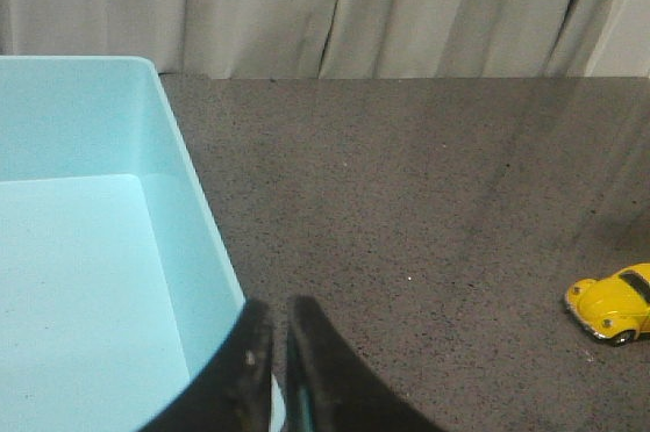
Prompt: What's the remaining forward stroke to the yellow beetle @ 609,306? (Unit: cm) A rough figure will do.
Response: Approximately 25 cm

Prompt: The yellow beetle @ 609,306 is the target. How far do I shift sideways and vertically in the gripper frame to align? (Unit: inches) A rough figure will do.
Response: Right by 9 in, down by 5 in

